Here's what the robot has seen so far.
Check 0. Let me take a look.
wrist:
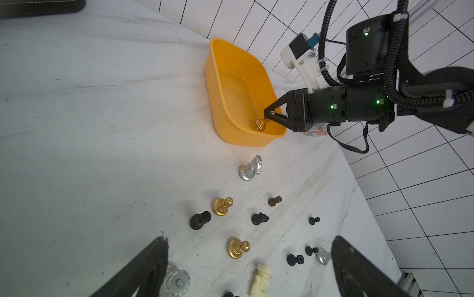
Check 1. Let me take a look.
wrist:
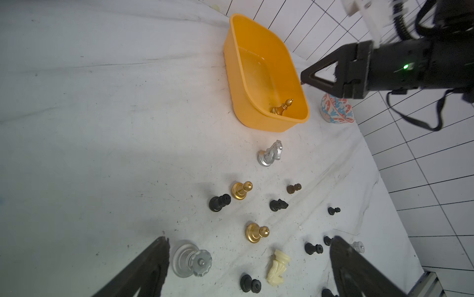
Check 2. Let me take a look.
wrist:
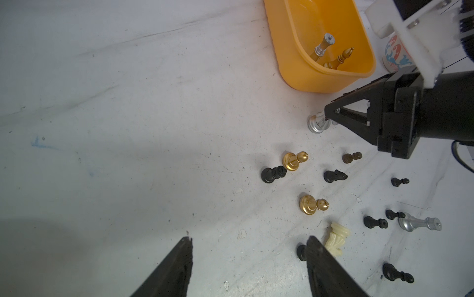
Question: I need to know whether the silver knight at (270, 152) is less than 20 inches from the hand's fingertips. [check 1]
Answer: Yep

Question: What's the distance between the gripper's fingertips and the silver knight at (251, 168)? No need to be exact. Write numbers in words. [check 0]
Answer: Eight inches

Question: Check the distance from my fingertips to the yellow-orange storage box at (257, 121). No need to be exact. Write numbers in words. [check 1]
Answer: Nine inches

